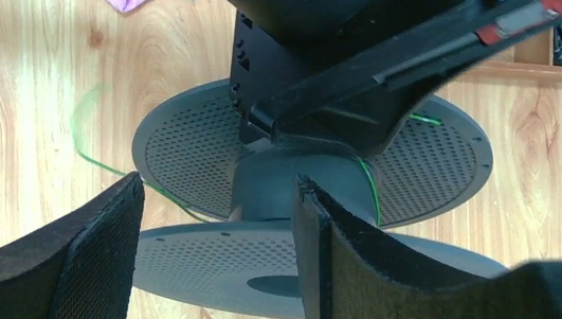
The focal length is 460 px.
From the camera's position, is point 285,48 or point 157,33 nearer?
point 285,48

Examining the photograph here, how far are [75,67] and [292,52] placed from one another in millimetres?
299

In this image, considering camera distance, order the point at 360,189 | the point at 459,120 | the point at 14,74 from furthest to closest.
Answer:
the point at 14,74 → the point at 360,189 → the point at 459,120

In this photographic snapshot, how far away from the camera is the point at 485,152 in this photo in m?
0.23

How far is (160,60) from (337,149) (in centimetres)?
23.0

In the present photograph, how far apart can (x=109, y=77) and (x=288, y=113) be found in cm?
28.7

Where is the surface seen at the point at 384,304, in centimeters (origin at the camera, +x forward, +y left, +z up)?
(6.4, -1.4, -1.9)

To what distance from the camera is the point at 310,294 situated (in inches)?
4.75

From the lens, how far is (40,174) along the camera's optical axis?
370 millimetres

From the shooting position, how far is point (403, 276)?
0.07 metres

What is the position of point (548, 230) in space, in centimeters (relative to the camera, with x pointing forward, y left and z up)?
(50.4, -27.6, -7.2)

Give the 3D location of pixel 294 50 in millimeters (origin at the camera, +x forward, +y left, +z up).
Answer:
(138, -4, 33)

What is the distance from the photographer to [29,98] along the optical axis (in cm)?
36.3

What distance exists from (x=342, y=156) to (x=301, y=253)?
9.9 centimetres

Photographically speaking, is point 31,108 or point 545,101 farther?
point 545,101

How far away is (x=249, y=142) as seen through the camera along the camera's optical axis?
148mm

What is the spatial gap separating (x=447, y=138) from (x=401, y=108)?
50mm

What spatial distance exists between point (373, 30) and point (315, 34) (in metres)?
0.02

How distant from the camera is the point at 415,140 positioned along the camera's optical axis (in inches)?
8.81

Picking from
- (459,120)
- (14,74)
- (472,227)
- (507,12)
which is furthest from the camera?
(472,227)

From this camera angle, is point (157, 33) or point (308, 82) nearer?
point (308, 82)

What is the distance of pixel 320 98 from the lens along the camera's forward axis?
13.6cm

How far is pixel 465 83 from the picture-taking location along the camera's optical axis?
470mm
